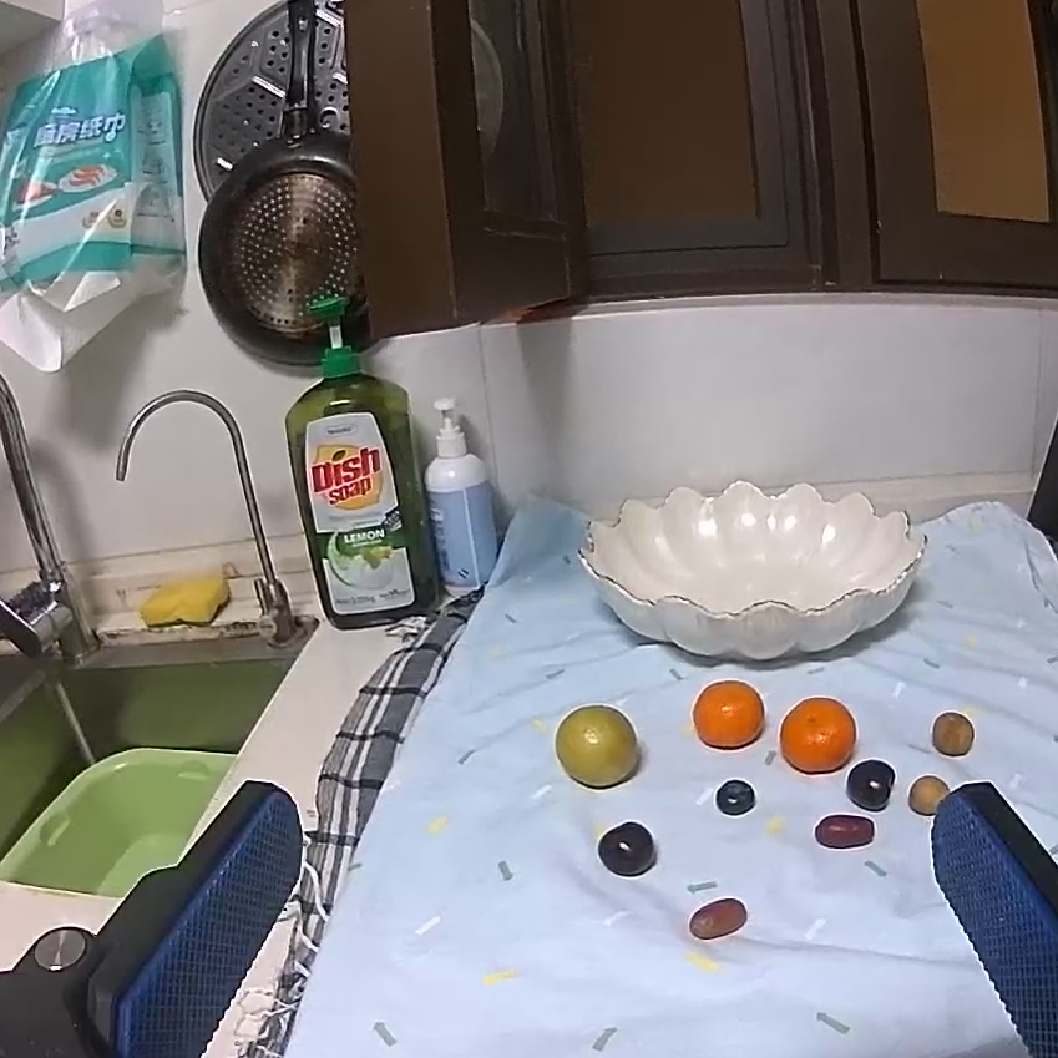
### camera to the sink distance pls
approximately 581 millimetres

### Let's figure out how wide the green citrus is.
approximately 48 millimetres

### how far away is the green citrus from the camera in this shot
approximately 435 millimetres

### In this image, which is closer: the green basin or the light blue cloth?
the light blue cloth

